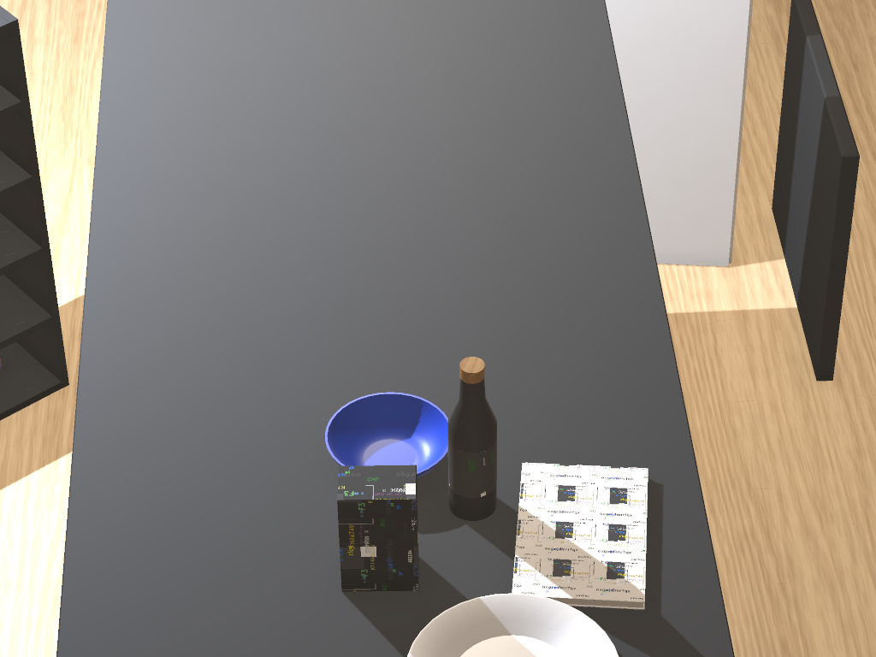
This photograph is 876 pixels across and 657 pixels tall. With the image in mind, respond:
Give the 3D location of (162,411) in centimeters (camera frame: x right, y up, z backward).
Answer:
(-36.0, -10.8, -330.3)

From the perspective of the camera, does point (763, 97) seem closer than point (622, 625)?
No

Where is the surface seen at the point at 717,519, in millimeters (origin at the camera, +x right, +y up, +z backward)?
(487, -333, -4410)

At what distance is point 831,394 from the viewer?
465.5cm

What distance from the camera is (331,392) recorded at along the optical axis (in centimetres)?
332.7

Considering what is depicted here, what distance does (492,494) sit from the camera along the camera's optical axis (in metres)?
3.13

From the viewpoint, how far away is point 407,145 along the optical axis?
3746mm

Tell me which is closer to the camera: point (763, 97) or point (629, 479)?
point (629, 479)

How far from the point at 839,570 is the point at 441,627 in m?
1.50

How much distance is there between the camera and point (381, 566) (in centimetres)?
302.2

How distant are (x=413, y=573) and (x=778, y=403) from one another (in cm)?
174.4

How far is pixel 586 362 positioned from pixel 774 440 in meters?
1.27

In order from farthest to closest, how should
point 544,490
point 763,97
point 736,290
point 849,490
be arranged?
1. point 763,97
2. point 736,290
3. point 849,490
4. point 544,490

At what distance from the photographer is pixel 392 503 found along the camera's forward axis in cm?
295.4

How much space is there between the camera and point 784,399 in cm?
464.6

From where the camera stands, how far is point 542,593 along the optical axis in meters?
3.03

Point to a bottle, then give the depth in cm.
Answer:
[472, 447], 306.0 cm

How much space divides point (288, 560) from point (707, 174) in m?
1.93

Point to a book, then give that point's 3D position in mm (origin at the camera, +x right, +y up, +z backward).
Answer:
(583,535), at (178, -253, -3101)
